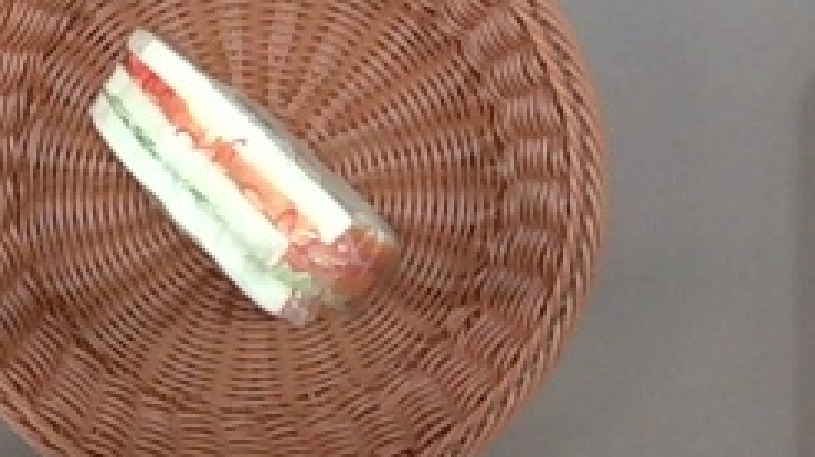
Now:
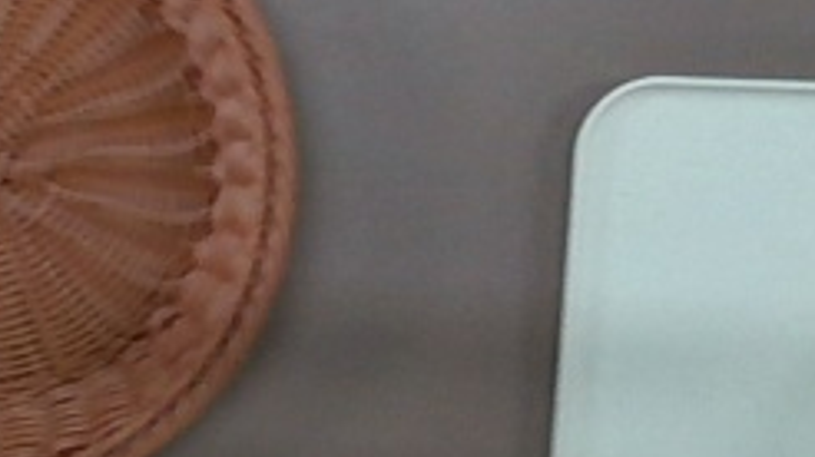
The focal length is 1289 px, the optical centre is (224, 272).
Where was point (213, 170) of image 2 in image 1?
[500, 168]
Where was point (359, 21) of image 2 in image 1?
[621, 10]
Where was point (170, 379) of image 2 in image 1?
[490, 375]
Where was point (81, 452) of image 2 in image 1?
out of view
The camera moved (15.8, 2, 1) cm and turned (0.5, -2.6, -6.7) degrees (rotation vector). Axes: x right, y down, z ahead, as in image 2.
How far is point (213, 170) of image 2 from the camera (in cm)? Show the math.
Match in image 1: (500, 168)
Lens distortion: small
With the camera's turn undone = (500, 168) rotated by (-0.5, 2.6, 6.7) degrees = (571, 215)
Disparity in x = 571 - 213 = 358 px
Pixels from centre = 571 - 224 = 347 px
Depth = (focal length × move right - pixels from centre × move ahead) / disparity = (1289 × 15.8 - 347 × 1) / 358 = (20366.2 - 347) / 358 = 20019.2 / 358 = 55.9 cm
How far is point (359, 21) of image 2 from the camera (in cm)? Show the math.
Match in image 1: (621, 10)
Lens distortion: small
With the camera's turn undone = (621, 10) rotated by (-0.5, 2.6, 6.7) degrees = (713, 70)
Disparity in x = 713 - 359 = 354 px
Pixels from centre = 713 - 224 = 489 px
Depth = (focal length × move right - pixels from centre × move ahead) / disparity = (1289 × 15.8 - 489 × 1) / 354 = (20366.2 - 489) / 354 = 19877.2 / 354 = 56.2 cm
